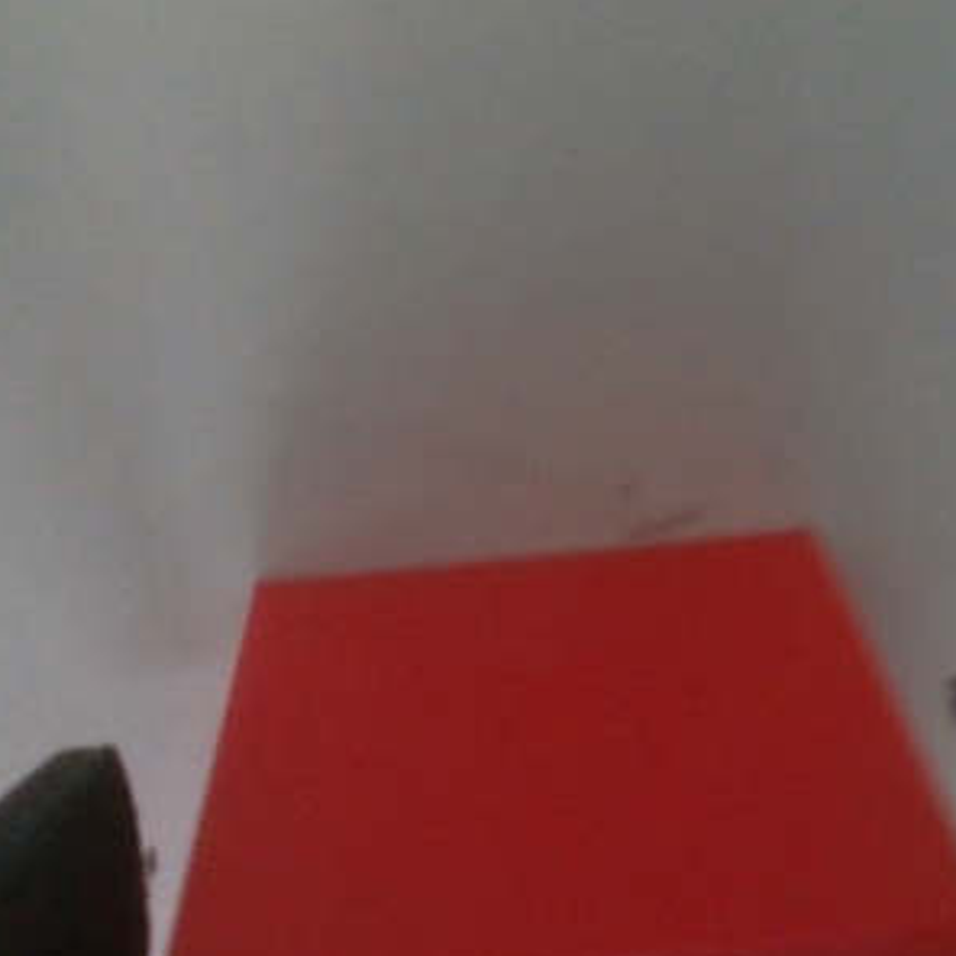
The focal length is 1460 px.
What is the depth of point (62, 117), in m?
0.108
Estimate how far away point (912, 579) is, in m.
0.130
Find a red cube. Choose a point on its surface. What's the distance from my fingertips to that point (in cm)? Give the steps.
Where the fingertips would meet: at (614, 830), depth ≈ 11.9 cm
Red cube: at (570, 779), depth ≈ 10.6 cm
Ahead = object depth - fingertip depth = 10.6 - 11.9 = -1.3 cm
Right of the fingertips ≈ -0.4 cm
Down from the fingertips ≈ -0.7 cm
Total distance = √(ahead² + right² + down²) = √((-1.3)² + (-0.4)² + (-0.7)²) = 1.5 cm
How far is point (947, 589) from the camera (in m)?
0.131
